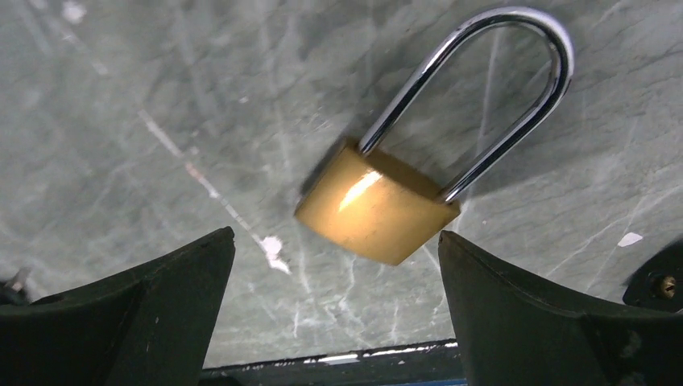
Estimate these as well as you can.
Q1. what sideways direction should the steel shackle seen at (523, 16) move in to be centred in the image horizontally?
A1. Left.

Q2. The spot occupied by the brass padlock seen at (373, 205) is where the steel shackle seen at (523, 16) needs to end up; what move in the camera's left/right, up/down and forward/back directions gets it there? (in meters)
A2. 0.043 meters left; 0.059 meters down; 0.035 meters forward.

